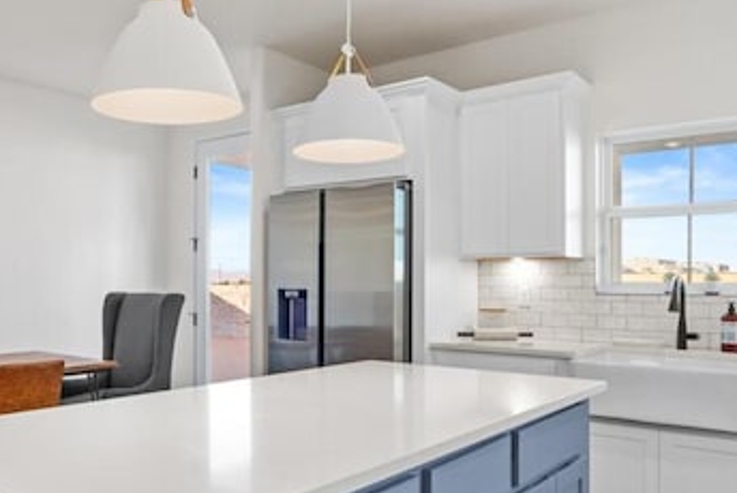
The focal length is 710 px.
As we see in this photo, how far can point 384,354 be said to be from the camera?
3864 millimetres

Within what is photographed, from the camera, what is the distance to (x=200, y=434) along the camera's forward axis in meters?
1.56

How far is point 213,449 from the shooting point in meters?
1.42

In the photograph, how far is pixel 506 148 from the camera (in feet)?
13.5

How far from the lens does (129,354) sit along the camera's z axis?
4284 mm

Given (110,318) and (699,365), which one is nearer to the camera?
(699,365)

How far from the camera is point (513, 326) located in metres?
4.34

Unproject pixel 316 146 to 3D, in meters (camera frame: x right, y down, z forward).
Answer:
(-0.19, -0.34, 2.49)

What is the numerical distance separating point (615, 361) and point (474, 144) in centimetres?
142

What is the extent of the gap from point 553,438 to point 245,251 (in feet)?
12.4

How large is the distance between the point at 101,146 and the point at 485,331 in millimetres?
3401

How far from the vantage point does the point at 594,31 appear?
4.22 metres

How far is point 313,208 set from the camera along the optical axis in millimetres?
4197

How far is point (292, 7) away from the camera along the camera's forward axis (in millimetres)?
3895

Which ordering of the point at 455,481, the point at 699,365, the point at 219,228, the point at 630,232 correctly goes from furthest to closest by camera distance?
the point at 219,228, the point at 630,232, the point at 699,365, the point at 455,481

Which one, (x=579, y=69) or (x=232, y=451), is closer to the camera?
(x=232, y=451)

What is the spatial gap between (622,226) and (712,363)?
0.97m

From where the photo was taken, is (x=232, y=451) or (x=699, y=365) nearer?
(x=232, y=451)

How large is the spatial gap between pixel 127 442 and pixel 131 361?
2.97 meters

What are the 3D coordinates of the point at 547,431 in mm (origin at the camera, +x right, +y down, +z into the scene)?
(513, 547, 2152)

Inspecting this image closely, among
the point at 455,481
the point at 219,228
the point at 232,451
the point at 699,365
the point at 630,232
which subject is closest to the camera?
the point at 232,451

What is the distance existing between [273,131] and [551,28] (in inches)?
68.0

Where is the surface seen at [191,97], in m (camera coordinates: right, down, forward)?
(-0.49, -0.41, 1.94)
